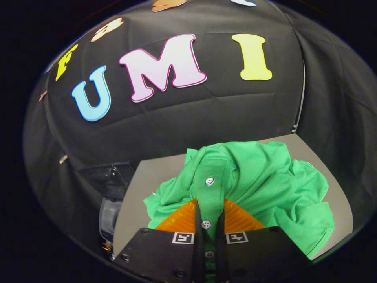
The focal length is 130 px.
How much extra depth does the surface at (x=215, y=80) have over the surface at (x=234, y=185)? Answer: 0.342 m.
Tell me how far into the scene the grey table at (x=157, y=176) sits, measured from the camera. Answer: 0.249 m.
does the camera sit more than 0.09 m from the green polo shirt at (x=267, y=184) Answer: Yes.
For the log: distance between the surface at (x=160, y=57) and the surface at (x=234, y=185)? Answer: 0.598 m.
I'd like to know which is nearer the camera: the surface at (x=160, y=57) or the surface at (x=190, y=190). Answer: The surface at (x=190, y=190).
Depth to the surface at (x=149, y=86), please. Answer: 0.524 m.
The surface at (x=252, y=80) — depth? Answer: 0.460 m.
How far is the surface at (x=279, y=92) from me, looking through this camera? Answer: 0.466 m.
